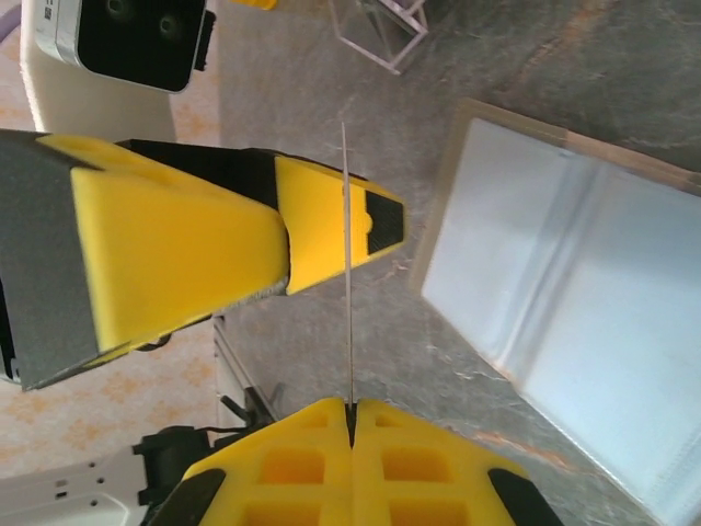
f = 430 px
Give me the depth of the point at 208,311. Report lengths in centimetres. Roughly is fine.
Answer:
around 9cm
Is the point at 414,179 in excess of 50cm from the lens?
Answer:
no
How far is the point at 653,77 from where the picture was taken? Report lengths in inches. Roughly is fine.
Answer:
around 5in
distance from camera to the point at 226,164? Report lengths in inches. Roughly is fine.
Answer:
around 7in
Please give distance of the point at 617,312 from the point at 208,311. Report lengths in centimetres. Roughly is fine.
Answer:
around 13cm
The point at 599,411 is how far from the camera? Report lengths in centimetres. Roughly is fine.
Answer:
around 15cm
